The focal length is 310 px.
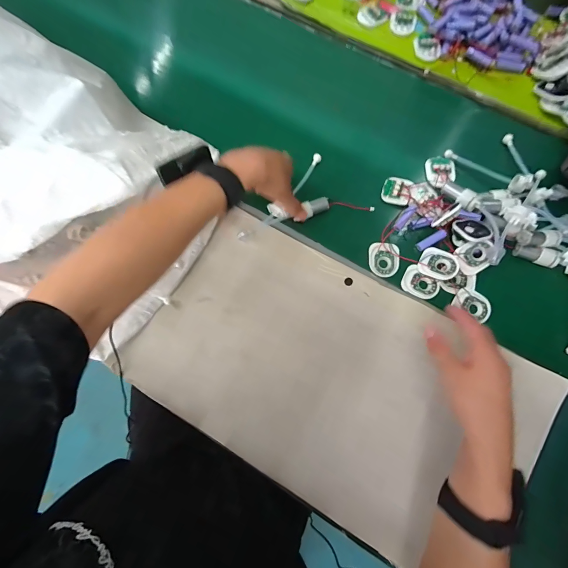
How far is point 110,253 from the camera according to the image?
0.873 feet

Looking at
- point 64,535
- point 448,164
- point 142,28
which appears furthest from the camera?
point 142,28

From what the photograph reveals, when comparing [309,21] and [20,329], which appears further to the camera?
[309,21]

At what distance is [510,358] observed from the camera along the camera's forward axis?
1.566 feet

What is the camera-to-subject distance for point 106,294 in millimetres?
280

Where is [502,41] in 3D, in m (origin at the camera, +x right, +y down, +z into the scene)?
(0.423, -0.469, 0.594)

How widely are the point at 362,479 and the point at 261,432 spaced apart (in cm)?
16.2

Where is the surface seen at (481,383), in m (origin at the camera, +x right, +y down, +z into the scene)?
(0.203, 0.102, 0.315)

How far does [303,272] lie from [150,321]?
26.3cm

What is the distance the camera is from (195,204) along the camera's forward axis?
0.313 m

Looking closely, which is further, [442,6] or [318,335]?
[442,6]

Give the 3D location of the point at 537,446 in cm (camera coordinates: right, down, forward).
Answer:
(36.0, 23.1, 43.6)

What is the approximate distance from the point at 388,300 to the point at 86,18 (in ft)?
4.839

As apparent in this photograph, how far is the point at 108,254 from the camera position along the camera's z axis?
0.265 metres

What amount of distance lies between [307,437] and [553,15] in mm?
945

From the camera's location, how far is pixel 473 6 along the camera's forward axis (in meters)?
0.596

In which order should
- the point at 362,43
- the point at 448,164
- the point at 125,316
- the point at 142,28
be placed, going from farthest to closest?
the point at 142,28 → the point at 362,43 → the point at 448,164 → the point at 125,316

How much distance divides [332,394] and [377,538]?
191 mm

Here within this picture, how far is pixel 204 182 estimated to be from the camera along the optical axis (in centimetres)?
32.1

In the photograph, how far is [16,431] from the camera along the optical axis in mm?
208

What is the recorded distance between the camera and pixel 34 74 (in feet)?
1.254

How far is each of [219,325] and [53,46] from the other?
1.515ft

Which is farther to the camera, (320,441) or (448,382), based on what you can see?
(320,441)
